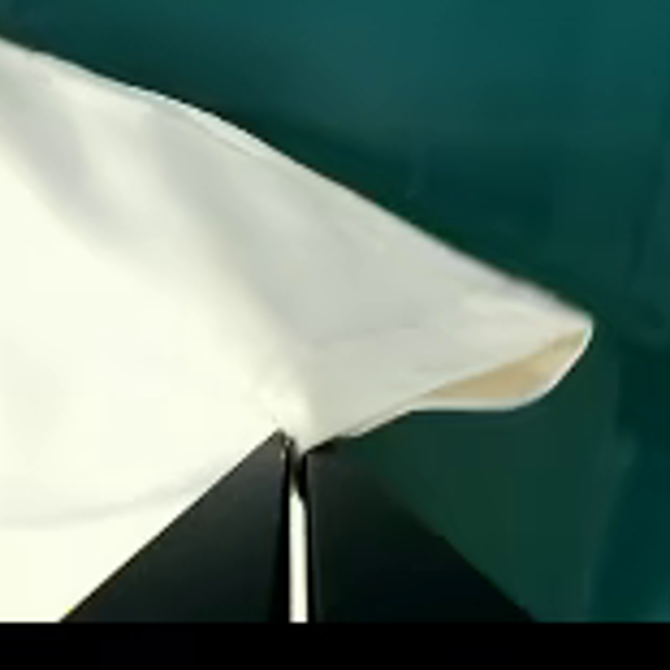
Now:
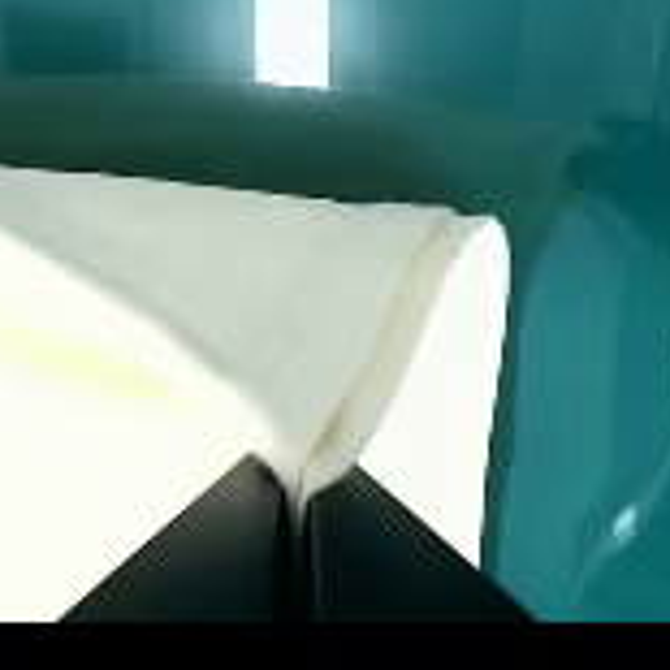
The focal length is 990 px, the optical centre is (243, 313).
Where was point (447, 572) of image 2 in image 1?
on the gripper
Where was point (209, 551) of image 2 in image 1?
on the gripper
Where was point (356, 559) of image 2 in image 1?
on the gripper
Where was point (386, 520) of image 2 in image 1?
on the gripper
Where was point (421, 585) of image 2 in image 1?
on the gripper
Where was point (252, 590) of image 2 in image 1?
on the gripper
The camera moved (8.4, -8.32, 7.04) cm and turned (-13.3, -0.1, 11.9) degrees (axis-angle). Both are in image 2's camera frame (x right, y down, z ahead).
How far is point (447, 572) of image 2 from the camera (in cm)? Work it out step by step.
Match in image 1: it moves with the camera, so can't triangulate
Depth ≈ 11.4 cm
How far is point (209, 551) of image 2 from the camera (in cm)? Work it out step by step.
Match in image 1: it moves with the camera, so can't triangulate
Depth ≈ 11.9 cm
